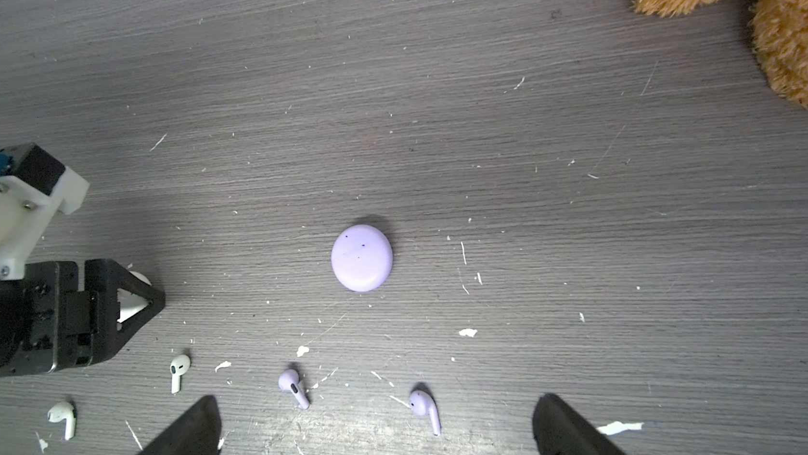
What direction, left or right, puts the gripper in line with the purple earbud at (421, 402)?
Right
if the hand moves 23 cm straight ahead, does it still fall short of the white earbud at (62, 410)
Nope
Quick check: fingertips to the purple earbud at (421, 402), along the approach axis, how far (cm)? No need to be exact.
10 cm
The white earbud at (62, 410) sideways from the fingers: how far (cm)? No need to be exact.
29 cm left
